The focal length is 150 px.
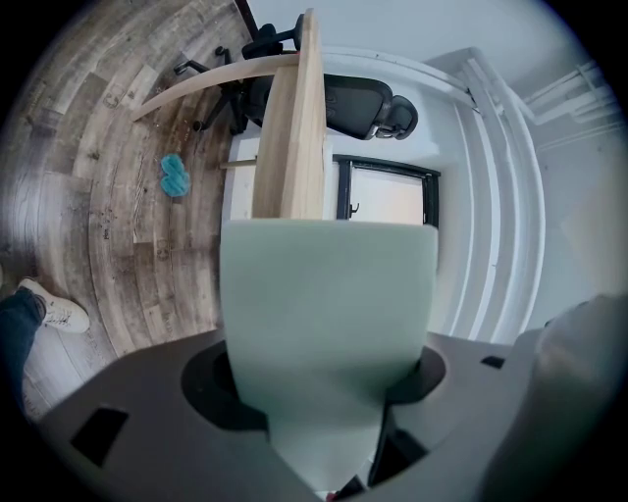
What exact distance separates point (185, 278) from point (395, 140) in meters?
1.588

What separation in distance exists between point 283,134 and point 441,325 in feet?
5.014

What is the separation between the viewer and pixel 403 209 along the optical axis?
1141 mm

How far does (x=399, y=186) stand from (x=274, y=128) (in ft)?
4.195

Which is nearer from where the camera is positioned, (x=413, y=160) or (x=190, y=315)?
(x=190, y=315)

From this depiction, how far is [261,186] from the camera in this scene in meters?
0.223

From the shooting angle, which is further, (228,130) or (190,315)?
(228,130)

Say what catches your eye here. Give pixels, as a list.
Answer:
- green sheet (328, 294)

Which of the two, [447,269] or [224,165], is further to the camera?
[447,269]

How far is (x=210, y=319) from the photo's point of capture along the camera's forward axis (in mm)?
885

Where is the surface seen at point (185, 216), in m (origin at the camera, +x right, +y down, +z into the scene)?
(-0.708, -0.186, 0.661)

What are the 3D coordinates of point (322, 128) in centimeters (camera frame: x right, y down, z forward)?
(2.8, -40.6, 41.6)

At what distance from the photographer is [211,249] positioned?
0.905m

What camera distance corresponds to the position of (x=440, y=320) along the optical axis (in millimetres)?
943

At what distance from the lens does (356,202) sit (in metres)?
1.179

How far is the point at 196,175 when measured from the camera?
684 mm

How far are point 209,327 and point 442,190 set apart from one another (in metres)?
2.189

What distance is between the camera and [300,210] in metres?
0.199
